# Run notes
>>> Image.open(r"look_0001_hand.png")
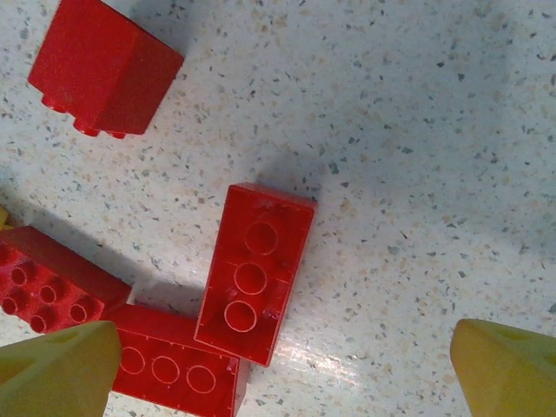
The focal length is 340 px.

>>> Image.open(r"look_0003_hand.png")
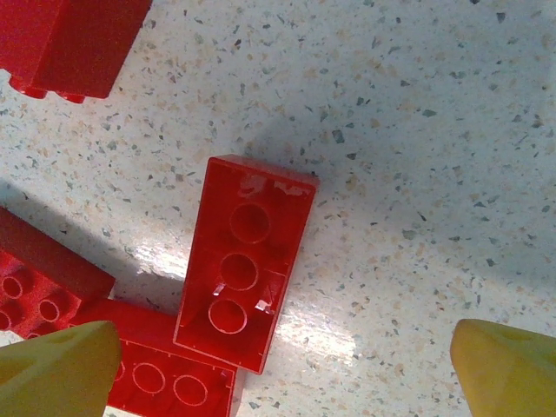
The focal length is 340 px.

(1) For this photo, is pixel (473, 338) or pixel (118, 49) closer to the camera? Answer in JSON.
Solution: {"estimate": "pixel (473, 338)"}
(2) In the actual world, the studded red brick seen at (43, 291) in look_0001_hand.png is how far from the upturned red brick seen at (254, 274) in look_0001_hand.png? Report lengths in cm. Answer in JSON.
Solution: {"estimate_cm": 9.7}
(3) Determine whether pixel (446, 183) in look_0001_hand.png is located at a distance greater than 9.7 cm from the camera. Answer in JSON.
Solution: {"estimate": true}
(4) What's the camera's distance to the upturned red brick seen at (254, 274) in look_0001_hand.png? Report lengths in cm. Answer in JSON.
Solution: {"estimate_cm": 12.6}
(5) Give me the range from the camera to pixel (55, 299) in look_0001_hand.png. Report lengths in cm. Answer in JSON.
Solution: {"estimate_cm": 14.5}
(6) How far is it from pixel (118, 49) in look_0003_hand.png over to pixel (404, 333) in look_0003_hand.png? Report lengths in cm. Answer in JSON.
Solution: {"estimate_cm": 13.9}
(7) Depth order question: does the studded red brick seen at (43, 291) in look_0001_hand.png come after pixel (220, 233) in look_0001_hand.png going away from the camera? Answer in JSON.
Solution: {"estimate": true}
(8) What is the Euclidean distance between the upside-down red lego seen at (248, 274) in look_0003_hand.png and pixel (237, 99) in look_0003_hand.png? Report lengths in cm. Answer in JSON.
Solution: {"estimate_cm": 5.8}
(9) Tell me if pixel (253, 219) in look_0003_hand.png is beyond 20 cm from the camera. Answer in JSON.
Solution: {"estimate": false}
